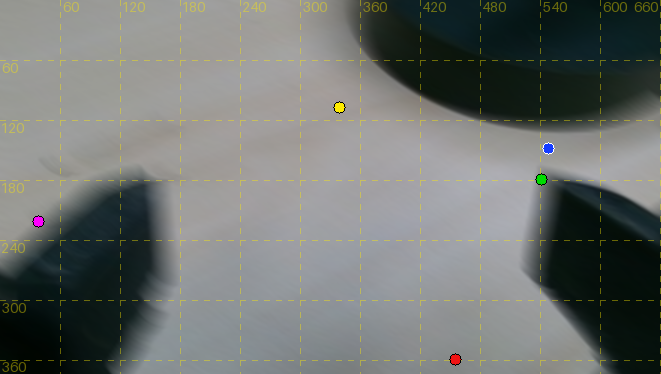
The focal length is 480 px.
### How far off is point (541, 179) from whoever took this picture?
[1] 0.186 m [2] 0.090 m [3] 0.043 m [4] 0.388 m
1

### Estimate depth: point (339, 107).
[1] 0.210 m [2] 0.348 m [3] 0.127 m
1

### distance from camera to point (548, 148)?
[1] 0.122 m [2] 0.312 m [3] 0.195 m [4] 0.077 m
3

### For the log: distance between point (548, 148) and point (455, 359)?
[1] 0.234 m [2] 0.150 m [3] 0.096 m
3

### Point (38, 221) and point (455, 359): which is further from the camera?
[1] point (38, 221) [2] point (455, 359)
1

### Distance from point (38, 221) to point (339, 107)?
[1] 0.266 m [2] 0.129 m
2

